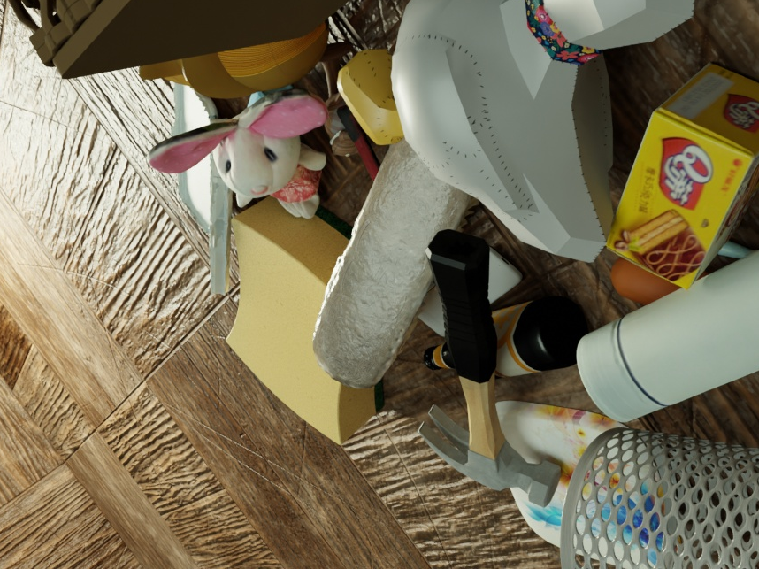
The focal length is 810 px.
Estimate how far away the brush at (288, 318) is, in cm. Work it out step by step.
Edges: (274, 199), (328, 437)
Real size across the line of sight ≈ 27.0 cm
Apparent size = √((328 - 274)² + (437 - 199)²) = 244 px
Depth = focal length × real size / apparent size = 810 × 27.0 / 244 = 89.6 cm
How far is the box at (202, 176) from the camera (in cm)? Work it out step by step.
Edges: (187, 86), (222, 294)
Real size across the line of sight ≈ 23.7 cm
Apparent size = √((222 - 187)² + (294 - 86)²) = 211 px
Depth = focal length × real size / apparent size = 810 × 23.7 / 211 = 91.0 cm
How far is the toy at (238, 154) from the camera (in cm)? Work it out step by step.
Edges: (147, 156), (326, 157)
Real size across the line of sight ≈ 16.4 cm
Apparent size = √((326 - 147)² + (157 - 156)²) = 179 px
Depth = focal length × real size / apparent size = 810 × 16.4 / 179 = 74.2 cm
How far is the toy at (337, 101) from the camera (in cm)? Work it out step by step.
Edges: (336, 42), (340, 156)
Real size across the line of sight ≈ 10.1 cm
Apparent size = √((340 - 336)² + (156 - 42)²) = 114 px
Depth = focal length × real size / apparent size = 810 × 10.1 / 114 = 71.8 cm
